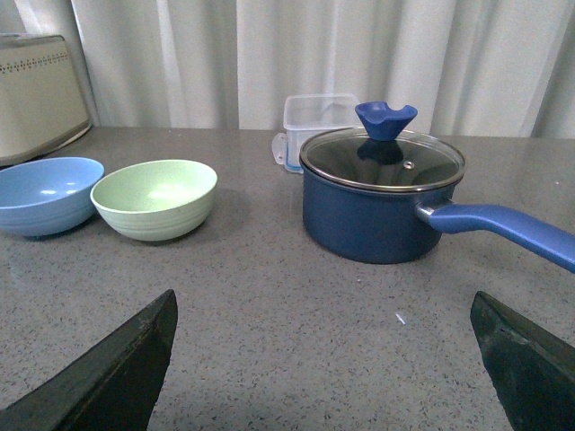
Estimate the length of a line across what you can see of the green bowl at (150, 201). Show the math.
Real span ≈ 12.6 cm
Edges: (92, 200), (214, 200)
Apparent span = 214 − 92 = 122 px
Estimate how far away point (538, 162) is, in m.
0.599
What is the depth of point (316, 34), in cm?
65.8
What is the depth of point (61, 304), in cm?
31.4
